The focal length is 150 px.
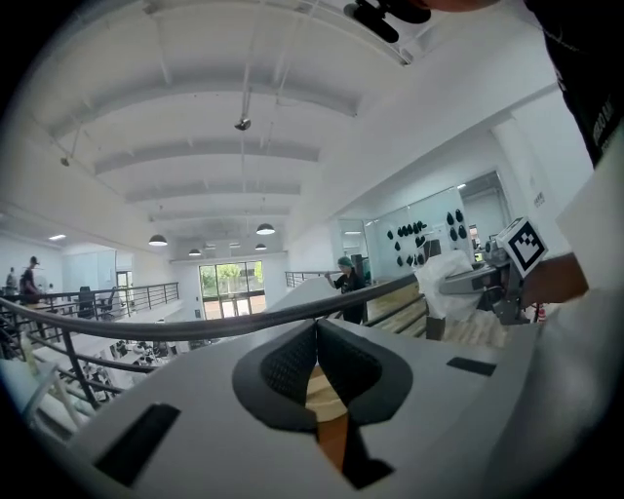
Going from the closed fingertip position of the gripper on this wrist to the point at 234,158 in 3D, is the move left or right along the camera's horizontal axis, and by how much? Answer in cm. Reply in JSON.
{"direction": "left", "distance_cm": 173.5}

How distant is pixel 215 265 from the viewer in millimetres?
5680

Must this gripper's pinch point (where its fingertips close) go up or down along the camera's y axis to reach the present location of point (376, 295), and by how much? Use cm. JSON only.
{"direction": "down", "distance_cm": 23.9}

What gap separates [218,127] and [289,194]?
2716 millimetres

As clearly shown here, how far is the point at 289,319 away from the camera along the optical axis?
0.627 m

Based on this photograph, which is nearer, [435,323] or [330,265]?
[435,323]

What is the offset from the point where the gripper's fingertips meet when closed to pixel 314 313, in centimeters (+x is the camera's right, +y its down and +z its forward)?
(-0.3, 26.3, 56.9)

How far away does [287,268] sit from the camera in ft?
21.785

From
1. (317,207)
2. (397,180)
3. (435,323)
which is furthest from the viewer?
(317,207)

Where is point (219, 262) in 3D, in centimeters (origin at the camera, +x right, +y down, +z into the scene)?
(-399.7, 61.7, 567.1)

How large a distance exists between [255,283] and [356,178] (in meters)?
5.708

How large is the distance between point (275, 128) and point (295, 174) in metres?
1.634

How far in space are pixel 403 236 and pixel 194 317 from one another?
856.9 cm

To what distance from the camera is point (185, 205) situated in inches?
142.06

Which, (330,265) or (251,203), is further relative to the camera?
(251,203)

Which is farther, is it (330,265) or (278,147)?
(330,265)

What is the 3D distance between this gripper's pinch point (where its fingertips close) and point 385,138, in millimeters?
2452

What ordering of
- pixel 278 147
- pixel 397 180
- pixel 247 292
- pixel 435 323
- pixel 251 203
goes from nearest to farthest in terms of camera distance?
pixel 435 323 < pixel 397 180 < pixel 278 147 < pixel 251 203 < pixel 247 292

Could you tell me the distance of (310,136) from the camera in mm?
2570

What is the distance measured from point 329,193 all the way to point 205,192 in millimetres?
3290

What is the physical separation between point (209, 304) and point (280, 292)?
3.302 m

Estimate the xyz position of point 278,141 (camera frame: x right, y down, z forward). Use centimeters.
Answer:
(-71.3, -218.0, 258.0)

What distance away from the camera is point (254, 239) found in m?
6.156

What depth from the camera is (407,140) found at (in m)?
1.422

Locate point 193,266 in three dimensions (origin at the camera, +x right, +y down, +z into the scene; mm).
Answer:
(-5288, 810, 5432)

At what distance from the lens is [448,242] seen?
7.888 feet

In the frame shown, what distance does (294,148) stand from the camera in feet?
9.391
